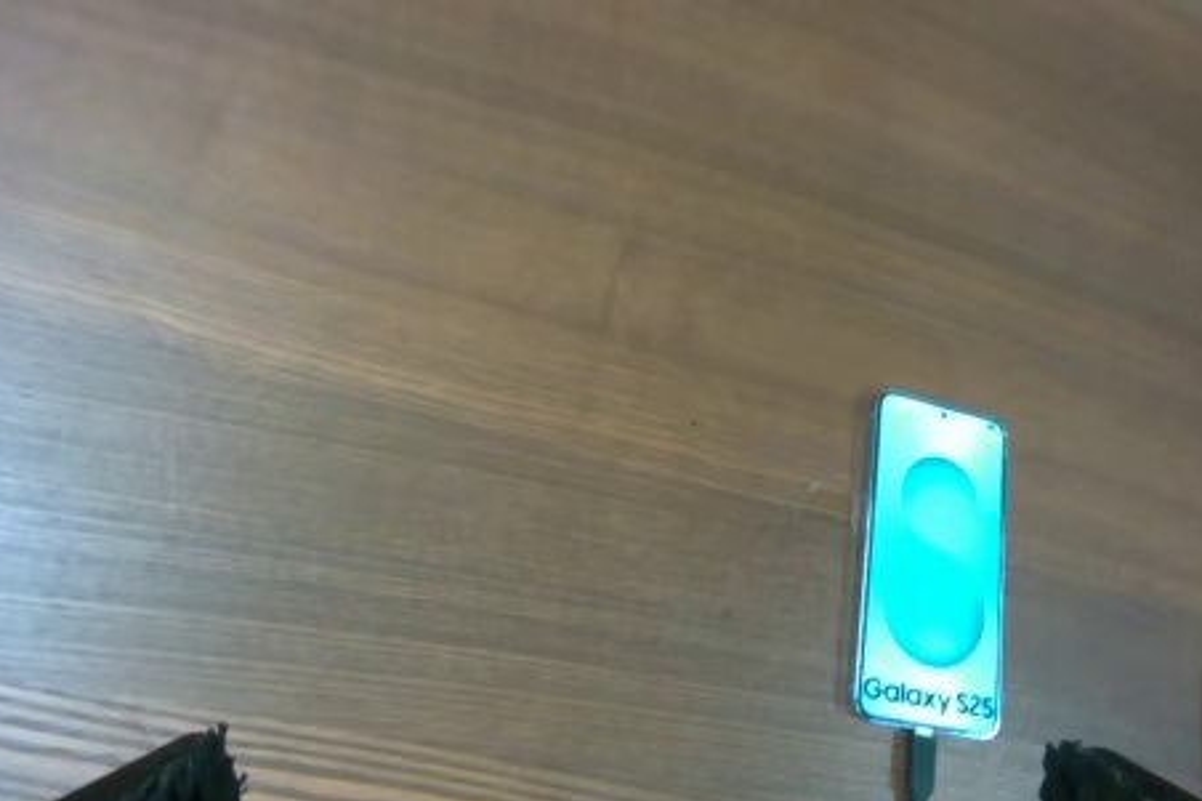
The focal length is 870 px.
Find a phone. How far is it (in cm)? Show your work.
Location: (932, 589)
Endpoints: (927, 728), (941, 406)
Apparent size = √((941 − 927)² + (728 − 406)²) = 322 px
Actual size ≈ 14.4 cm
Depth = focal length × actual size ÷ apparent size = 870 × 14.4 ÷ 322 = 38.9 cm
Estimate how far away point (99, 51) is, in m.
0.32
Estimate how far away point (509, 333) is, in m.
0.35
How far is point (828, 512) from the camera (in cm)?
37.6
